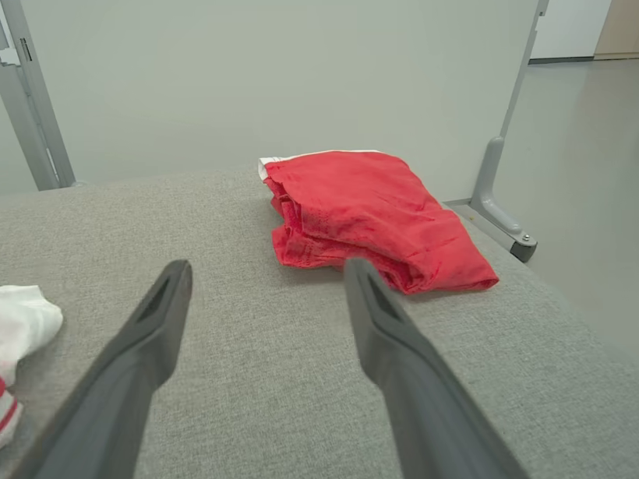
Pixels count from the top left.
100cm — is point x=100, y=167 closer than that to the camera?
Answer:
yes
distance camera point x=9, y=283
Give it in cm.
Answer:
24.6cm
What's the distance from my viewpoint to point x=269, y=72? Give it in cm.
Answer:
69.9cm
